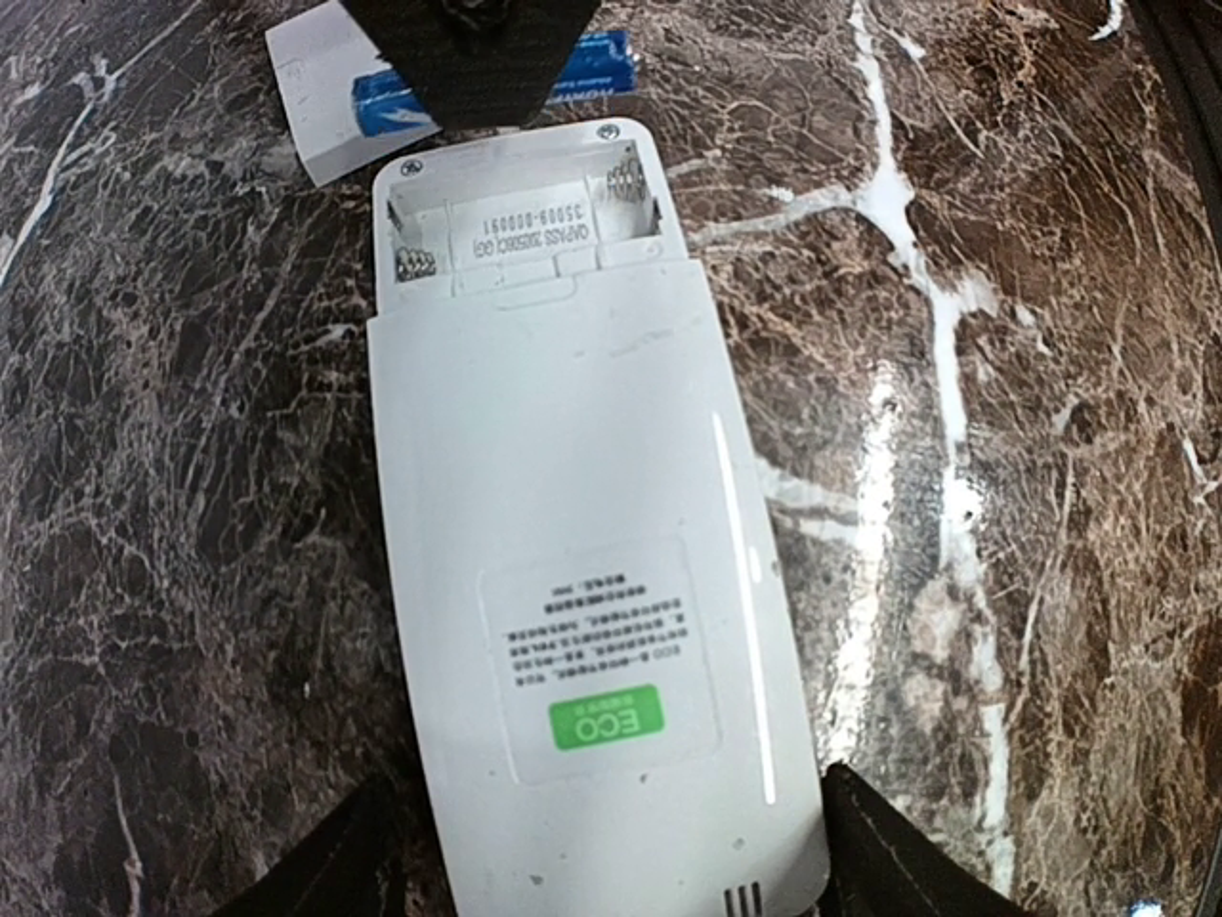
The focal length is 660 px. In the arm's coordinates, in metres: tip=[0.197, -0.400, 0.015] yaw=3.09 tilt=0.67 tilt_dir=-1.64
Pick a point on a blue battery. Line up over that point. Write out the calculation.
Blue battery: pixel (600, 67)
Spot straight below the gripper: (610, 808)
Gap right in the picture: about 0.000 m
Gap up in the picture: about 0.108 m
Picture right, in the arm's axes = (cos(yaw), sin(yaw)) = (cos(3.09), sin(3.09)) = (-0.999, 0.052)
Picture up, in the arm's axes = (-sin(yaw), cos(yaw)) = (-0.052, -0.999)
Move = gap right * picture right + gap up * picture up = 0.000 * (-0.999, 0.052) + 0.108 * (-0.052, -0.999) = (-0.006, -0.108) m
New position = tip + move = (0.197, -0.400) + (-0.006, -0.108) = (0.191, -0.508) m
Distance to move = sqrt((-0.006)^2 + (-0.108)^2) = 0.108 m
Lined up before moving (within 0.02 m)? 0.108 >= 0.02, so no
